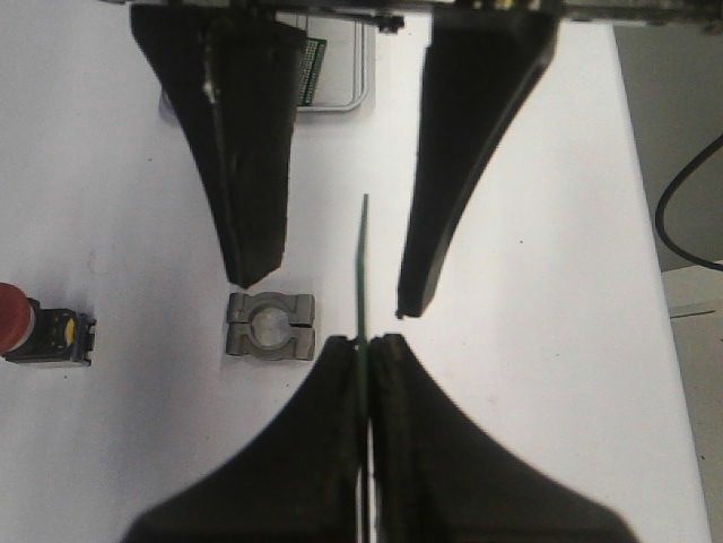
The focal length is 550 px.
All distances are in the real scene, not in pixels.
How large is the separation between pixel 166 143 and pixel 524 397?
0.290 meters

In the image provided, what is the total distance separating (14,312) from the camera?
27.6cm

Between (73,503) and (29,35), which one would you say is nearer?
(73,503)

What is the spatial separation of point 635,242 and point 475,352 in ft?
0.406

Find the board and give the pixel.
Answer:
(362, 265)

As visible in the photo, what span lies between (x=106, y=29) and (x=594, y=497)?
45.7cm

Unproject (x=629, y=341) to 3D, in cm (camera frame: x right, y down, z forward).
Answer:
(15.8, 5.6, 33.0)

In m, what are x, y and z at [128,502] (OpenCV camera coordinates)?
(-0.132, 0.145, 0.315)

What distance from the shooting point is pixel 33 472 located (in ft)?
1.060

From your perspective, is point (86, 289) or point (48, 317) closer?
point (48, 317)

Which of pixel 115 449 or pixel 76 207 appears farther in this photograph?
pixel 76 207

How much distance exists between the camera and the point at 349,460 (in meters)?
0.080

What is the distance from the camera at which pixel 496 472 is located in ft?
0.220

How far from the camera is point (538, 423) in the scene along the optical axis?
0.318 meters

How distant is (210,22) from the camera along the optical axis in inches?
4.58

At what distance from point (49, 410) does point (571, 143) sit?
370mm

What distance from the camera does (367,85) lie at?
396 mm

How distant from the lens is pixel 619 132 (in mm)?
376
